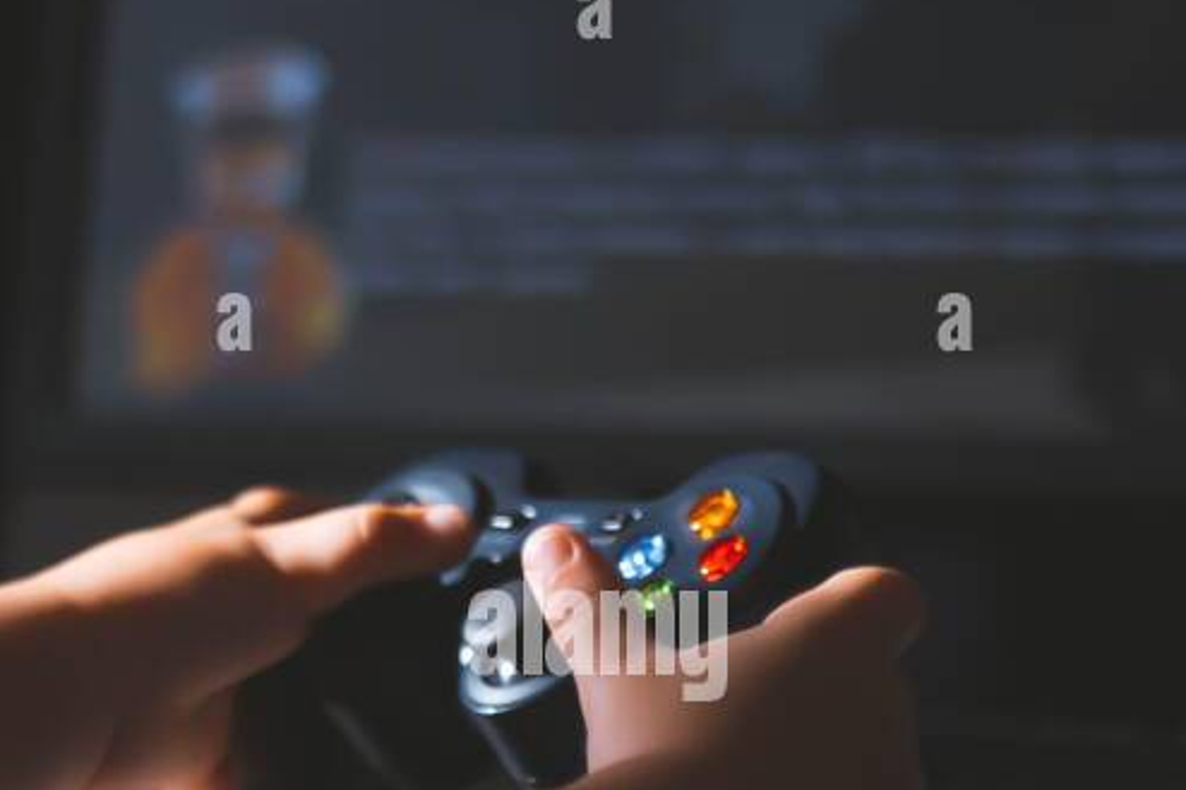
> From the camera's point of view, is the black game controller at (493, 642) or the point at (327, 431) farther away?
the point at (327, 431)
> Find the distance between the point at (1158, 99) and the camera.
approximately 1.47 m
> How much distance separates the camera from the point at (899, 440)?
approximately 1.52 m
